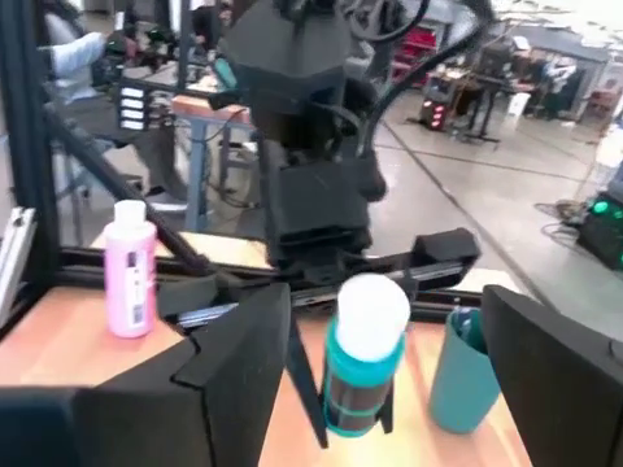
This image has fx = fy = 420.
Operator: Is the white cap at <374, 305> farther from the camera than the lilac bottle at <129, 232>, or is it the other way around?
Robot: lilac bottle
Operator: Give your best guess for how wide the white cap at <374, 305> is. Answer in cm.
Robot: 3
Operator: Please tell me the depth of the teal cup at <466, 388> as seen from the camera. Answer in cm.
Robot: 44
